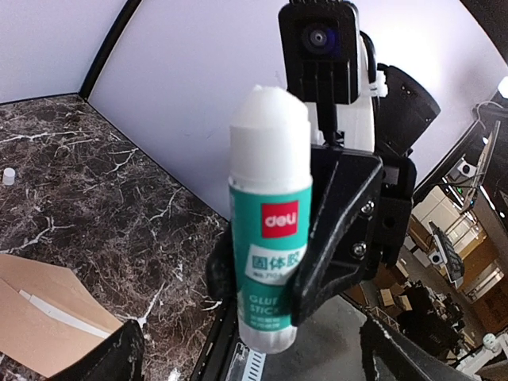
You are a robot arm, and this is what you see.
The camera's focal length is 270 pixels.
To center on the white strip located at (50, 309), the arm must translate left.
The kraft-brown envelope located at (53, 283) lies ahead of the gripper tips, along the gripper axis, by 15.7 centimetres.
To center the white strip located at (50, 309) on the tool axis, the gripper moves 27.3 centimetres to the left and 17.5 centimetres down.
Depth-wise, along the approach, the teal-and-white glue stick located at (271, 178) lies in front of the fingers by 0.8 centimetres.
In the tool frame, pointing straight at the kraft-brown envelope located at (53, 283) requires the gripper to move down.
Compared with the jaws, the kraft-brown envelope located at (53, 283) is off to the left.
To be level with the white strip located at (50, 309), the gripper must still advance 12.7 centimetres.
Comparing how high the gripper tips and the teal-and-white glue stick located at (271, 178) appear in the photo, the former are lower.
